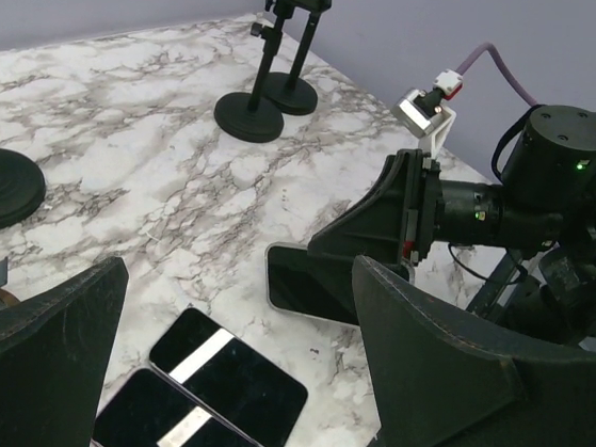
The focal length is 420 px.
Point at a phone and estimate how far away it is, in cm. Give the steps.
Position in the image: (231, 379)
Edges: (166, 332), (293, 424)
Size in pixels = √((293 - 166)² + (424 - 332)²) = 157 px
Physical size ≈ 14.2 cm
Distance from the camera = focal length · physical size / size in pixels = 420 · 14.2 / 157 = 38.0 cm
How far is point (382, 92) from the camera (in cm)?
85.4
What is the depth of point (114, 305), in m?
0.137
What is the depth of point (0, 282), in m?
0.332
